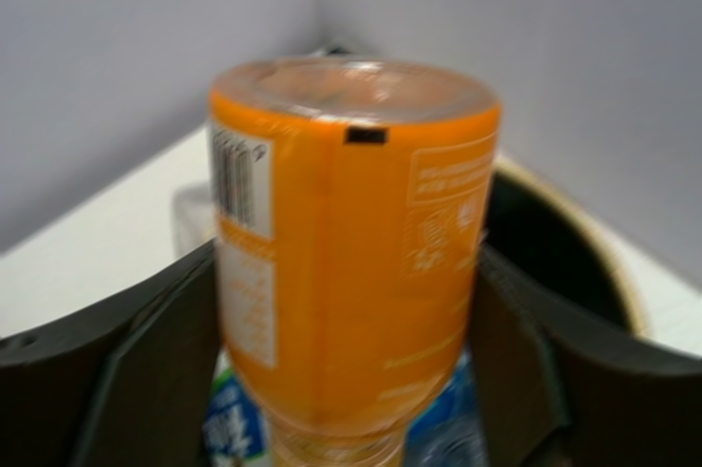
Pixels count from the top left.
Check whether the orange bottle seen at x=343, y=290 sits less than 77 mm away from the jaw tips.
Yep
